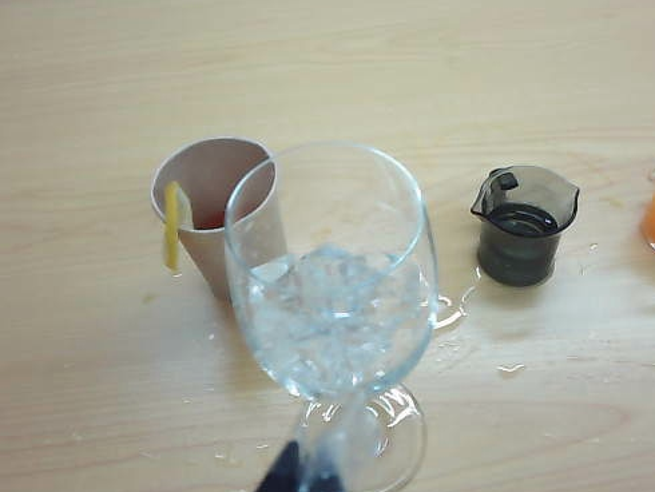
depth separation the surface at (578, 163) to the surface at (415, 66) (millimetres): 92
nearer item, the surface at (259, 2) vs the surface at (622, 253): surface at (622, 253)
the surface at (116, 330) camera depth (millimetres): 413
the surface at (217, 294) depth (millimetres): 415
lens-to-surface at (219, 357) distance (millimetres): 392
